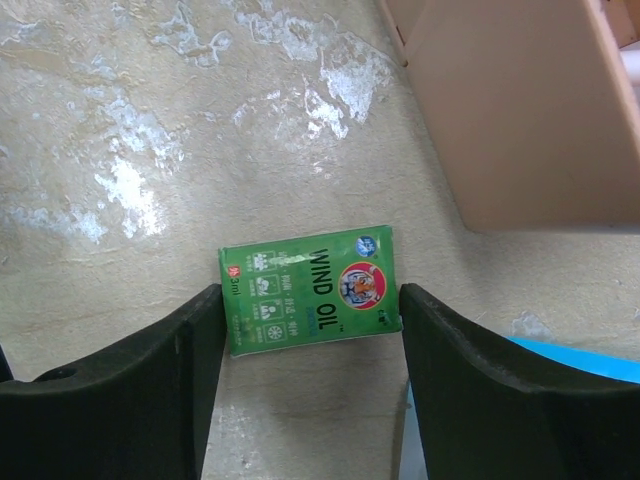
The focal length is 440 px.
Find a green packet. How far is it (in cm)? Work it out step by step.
Pixel: (308, 287)
Edges: (224, 302), (394, 278)
Span in the image = √((394 − 224)² + (302 − 278)²) = 172 px
Real span ≈ 5.4 cm
Distance = focal length × real span / span in the image = 440 × 5.4 / 172 = 13.8 cm
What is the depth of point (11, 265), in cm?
15.3
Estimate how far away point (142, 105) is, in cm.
15.2
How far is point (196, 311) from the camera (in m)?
0.113
